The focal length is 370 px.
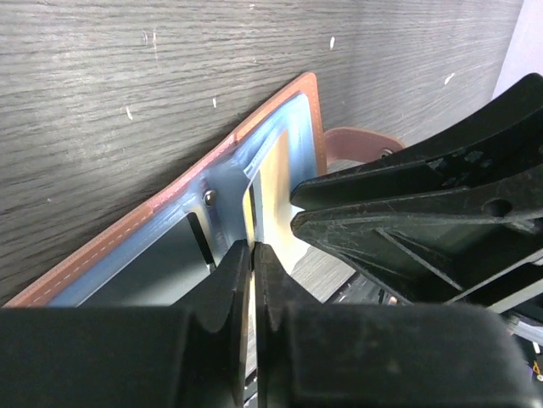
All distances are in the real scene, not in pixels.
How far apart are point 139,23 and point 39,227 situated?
0.063 meters

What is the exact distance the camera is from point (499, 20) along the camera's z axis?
0.453 metres

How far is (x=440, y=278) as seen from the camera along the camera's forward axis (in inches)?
7.00

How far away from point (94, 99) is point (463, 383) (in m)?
0.102

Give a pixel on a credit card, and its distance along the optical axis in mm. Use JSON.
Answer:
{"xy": [253, 201], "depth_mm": 147}

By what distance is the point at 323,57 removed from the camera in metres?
0.179

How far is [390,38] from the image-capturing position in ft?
0.756

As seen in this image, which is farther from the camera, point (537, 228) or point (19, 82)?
point (537, 228)

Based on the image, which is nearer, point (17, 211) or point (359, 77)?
point (17, 211)

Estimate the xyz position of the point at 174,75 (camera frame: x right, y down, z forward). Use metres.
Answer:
(-0.031, -0.041, 0.115)

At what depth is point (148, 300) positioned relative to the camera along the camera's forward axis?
0.130 m

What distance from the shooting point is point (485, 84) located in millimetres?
514

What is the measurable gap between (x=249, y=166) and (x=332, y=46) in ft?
0.274

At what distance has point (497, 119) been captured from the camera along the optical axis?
166 millimetres

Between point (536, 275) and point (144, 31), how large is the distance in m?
0.178

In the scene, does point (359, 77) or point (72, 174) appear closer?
point (72, 174)

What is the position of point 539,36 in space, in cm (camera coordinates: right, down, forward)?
(39.4, -24.7, 55.3)

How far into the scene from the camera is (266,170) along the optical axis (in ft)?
0.507
